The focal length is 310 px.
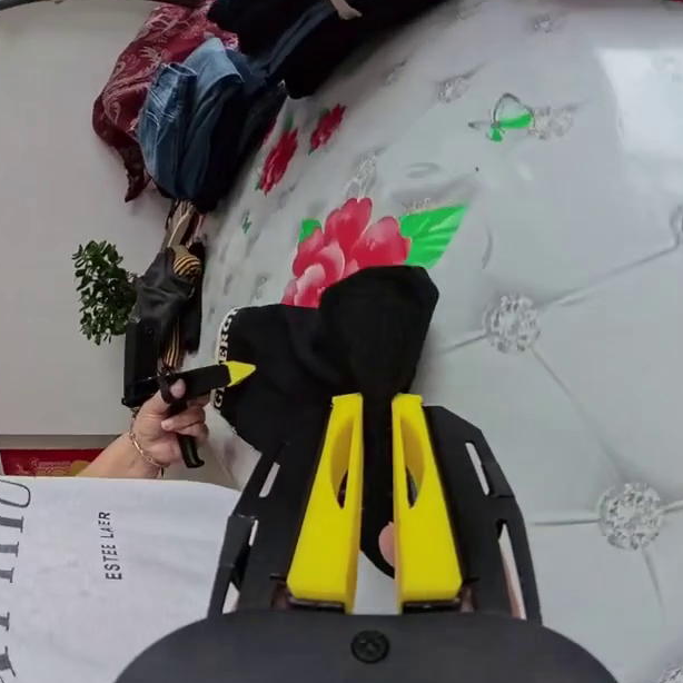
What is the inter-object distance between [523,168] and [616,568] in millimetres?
241

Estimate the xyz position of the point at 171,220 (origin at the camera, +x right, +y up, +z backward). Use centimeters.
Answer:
(-72.9, 54.8, -122.1)

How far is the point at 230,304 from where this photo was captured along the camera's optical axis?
596mm

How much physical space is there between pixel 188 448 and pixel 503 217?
0.405m

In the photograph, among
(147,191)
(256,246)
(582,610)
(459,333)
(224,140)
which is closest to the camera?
(582,610)

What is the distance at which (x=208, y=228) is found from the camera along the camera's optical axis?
926mm

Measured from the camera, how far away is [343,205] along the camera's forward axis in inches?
13.06

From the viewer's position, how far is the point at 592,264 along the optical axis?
13.3 centimetres

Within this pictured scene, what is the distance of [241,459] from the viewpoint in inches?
17.24

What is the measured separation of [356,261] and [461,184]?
0.119 meters

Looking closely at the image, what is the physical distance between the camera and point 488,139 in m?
0.196

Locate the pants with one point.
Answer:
(368, 327)

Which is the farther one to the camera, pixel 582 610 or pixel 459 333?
pixel 459 333

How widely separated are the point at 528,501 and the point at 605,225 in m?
0.158

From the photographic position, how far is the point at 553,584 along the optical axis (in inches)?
4.28

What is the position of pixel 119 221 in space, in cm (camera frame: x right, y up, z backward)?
(-112.3, 65.9, -133.8)

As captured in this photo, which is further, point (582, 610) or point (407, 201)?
point (407, 201)

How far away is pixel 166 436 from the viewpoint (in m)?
0.353

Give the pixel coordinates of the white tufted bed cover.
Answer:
(669, 305)
